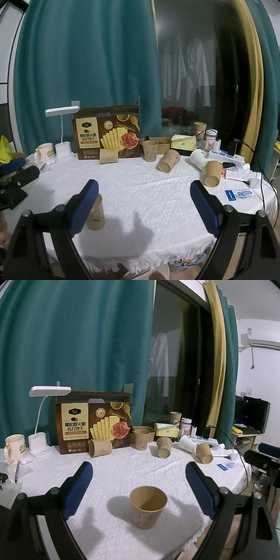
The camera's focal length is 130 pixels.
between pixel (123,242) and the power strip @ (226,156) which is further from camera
Comparing pixel (123,242) with the power strip @ (226,156), the object at greater depth is the power strip @ (226,156).
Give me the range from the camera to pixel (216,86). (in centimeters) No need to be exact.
Pixel (216,86) is at a depth of 109 cm.
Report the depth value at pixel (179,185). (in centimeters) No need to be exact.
Along the camera's viewing axis, pixel (179,185) is 42 cm out.
